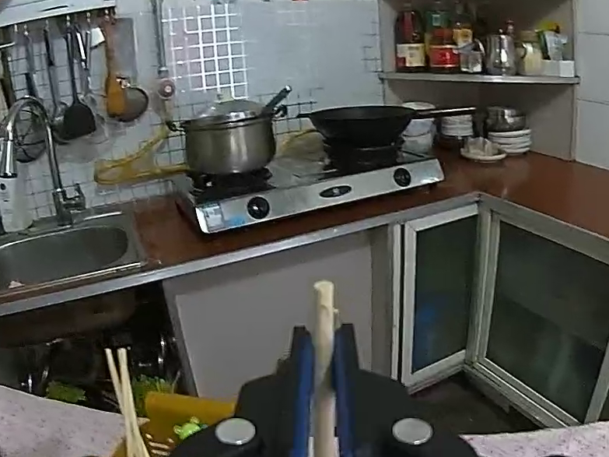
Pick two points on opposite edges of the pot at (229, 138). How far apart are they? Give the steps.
Physical size ≈ 18.9 cm
Opposite edges: (227, 101), (245, 173)
Size in pixels = √((245 − 227)² + (173 − 101)²) = 74 px
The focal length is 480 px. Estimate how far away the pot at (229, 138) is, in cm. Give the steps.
Distance from the camera = focal length × physical size ÷ size in pixels = 480 × 18.9 ÷ 74 = 122.6 cm
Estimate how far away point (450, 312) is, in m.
1.478
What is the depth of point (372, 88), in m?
1.796
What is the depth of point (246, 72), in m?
1.548
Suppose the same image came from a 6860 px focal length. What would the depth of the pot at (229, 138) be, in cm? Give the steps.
Distance from the camera = focal length × physical size ÷ size in pixels = 6860 × 18.9 ÷ 74 = 1752.1 cm
